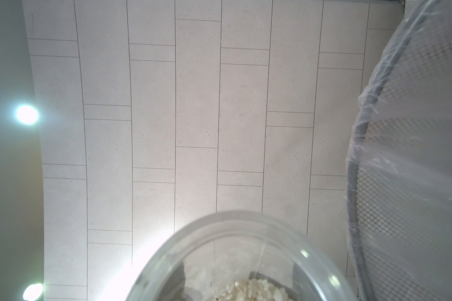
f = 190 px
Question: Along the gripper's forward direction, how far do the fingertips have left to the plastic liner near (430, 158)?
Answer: About 68 millimetres.

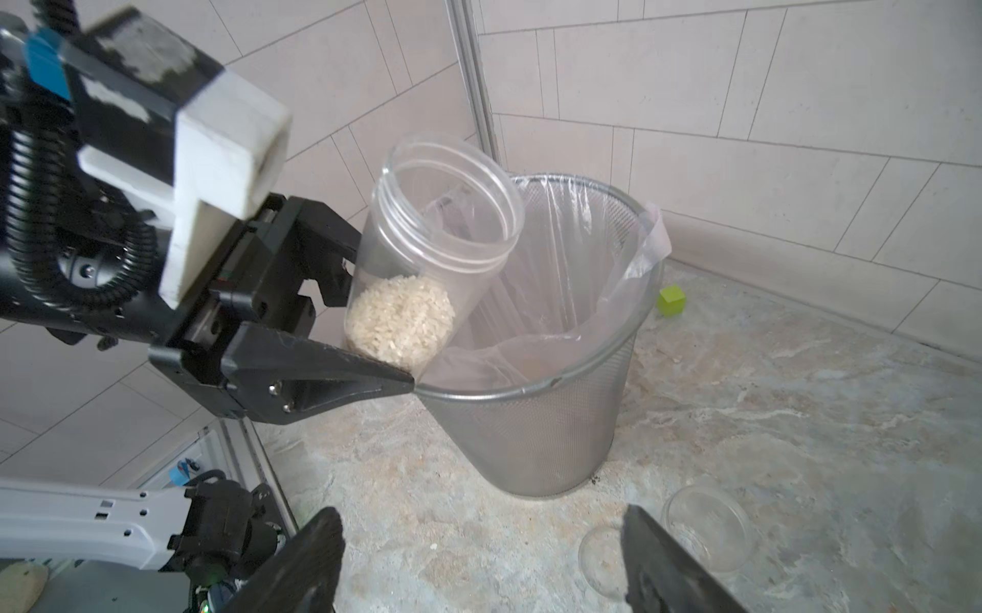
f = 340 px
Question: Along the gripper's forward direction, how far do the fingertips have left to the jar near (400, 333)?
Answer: About 91 millimetres.

